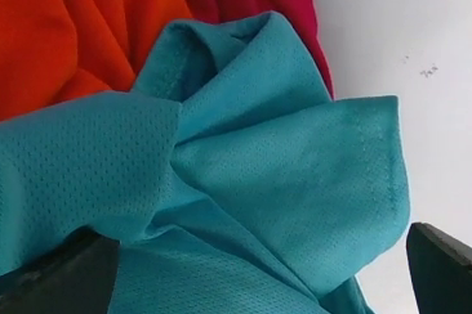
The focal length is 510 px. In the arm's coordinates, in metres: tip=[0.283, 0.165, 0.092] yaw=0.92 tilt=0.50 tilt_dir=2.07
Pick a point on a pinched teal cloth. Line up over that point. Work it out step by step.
Pinched teal cloth: at (249, 191)
Where the gripper would land: (251, 216)
Gap right in the picture ≈ 0.000 m
Gap up in the picture ≈ 0.008 m
Picture right, in the arm's axes = (cos(yaw), sin(yaw)) = (cos(0.92), sin(0.92)) = (0.606, 0.796)
Picture up, in the arm's axes = (-sin(yaw), cos(yaw)) = (-0.796, 0.606)
Move = gap right × picture right + gap up × picture up = 0.000 × (0.606, 0.796) + 0.008 × (-0.796, 0.606) = (-0.006, 0.005) m
Goal = tip + move = (0.283, 0.165) + (-0.006, 0.005) = (0.277, 0.170) m
Distance to move = √((-0.006)² + 0.005²) = 0.008 m
Lined up before moving (within 0.02 m)? 0.008 < 0.02, so yes
